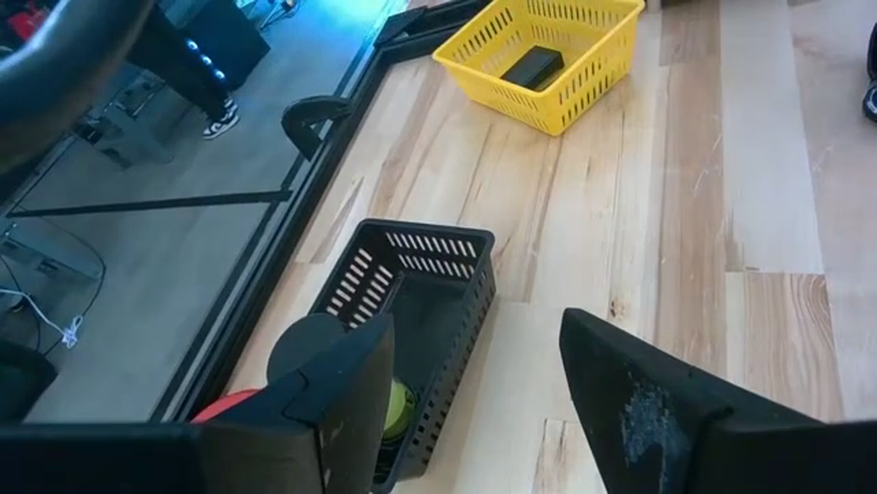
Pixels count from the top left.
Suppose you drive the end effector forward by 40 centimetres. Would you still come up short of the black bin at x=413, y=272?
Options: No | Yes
No
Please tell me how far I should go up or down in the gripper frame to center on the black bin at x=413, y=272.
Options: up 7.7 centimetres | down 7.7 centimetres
down 7.7 centimetres
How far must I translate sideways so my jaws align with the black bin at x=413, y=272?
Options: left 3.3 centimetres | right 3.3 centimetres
left 3.3 centimetres
